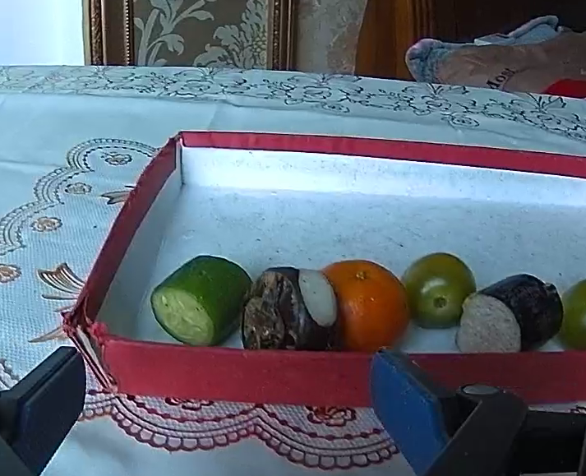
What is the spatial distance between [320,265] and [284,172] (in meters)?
0.086

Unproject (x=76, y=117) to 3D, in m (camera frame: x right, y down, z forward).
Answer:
(-0.180, -0.100, 0.484)

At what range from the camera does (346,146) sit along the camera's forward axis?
1.218 ft

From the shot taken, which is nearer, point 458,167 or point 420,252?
point 420,252

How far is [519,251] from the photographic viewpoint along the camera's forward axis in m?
0.330

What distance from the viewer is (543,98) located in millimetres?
657

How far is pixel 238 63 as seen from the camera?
1.072 meters

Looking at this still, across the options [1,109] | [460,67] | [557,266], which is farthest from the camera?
[460,67]

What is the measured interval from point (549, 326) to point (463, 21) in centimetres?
124.5

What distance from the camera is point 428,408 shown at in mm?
108

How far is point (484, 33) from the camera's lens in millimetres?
1397

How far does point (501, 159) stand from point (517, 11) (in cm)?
134.9

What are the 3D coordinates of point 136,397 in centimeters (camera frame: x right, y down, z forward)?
(-5.7, 6.0, 22.0)

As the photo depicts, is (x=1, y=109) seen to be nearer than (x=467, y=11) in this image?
Yes

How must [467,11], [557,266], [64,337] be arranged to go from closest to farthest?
[64,337] → [557,266] → [467,11]

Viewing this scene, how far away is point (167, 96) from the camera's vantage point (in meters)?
0.555

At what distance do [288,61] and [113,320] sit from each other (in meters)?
0.981

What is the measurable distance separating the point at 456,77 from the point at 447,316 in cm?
96.8

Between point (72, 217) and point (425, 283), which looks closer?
point (425, 283)

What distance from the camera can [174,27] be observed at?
0.954 metres

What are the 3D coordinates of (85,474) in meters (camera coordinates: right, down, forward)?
(-0.066, 0.078, 0.183)

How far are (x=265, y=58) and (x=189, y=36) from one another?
0.582ft

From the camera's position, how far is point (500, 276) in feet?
1.010
